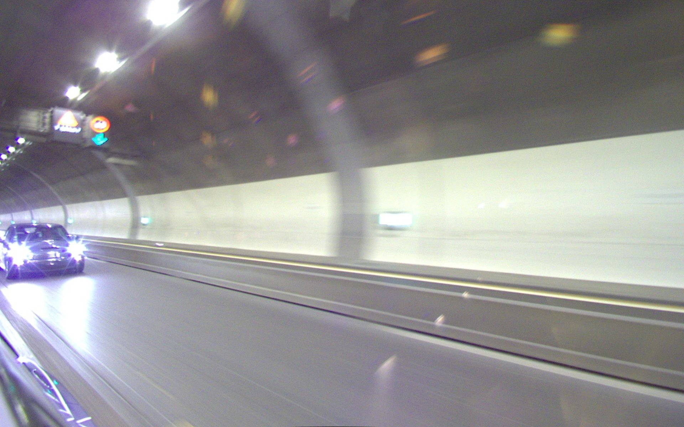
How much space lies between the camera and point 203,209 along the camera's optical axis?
18985 millimetres

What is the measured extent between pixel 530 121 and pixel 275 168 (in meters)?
9.34

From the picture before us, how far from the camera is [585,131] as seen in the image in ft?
25.0

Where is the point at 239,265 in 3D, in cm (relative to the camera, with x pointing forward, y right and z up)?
(1113, -303, -163)

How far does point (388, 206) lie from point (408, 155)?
1732 millimetres

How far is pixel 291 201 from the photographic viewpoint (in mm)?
14276

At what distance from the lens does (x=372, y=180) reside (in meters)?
11.5

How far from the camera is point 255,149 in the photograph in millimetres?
14514

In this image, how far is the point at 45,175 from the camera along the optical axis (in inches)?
1365

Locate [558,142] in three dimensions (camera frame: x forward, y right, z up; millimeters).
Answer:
(7951, 4970, 1516)

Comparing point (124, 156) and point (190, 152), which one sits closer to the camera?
point (190, 152)

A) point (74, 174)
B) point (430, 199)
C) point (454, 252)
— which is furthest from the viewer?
point (74, 174)

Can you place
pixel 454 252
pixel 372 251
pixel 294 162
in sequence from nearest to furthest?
pixel 454 252
pixel 372 251
pixel 294 162

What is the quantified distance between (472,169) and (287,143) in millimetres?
6791

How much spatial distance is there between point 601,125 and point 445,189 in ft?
12.2

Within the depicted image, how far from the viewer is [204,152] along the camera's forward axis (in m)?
16.7

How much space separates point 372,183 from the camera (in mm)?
11530

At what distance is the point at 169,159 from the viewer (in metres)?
19.1

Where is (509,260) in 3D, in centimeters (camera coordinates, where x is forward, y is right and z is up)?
(874, 425, -115)

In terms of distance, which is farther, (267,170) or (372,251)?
(267,170)

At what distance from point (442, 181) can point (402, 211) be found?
5.14 feet

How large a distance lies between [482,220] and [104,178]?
1080 inches

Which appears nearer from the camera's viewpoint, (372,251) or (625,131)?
(625,131)
